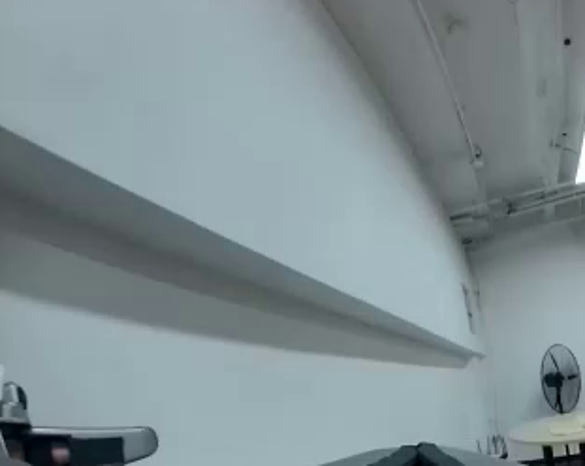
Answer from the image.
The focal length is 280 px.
Operator: What's the length of the vector from pixel (345, 61) to pixel (474, 372) in metres? Roughly is fine.
Robot: 3.3m
Operator: Is it pixel (350, 256) or pixel (474, 372) that's farther from the camera?
Robot: pixel (474, 372)
Operator: Pixel (345, 61) nearer to the lens than pixel (484, 124)? Reply YES or NO.
Robot: YES
Operator: which is nearer, pixel (345, 76) or pixel (574, 192)
Robot: pixel (345, 76)
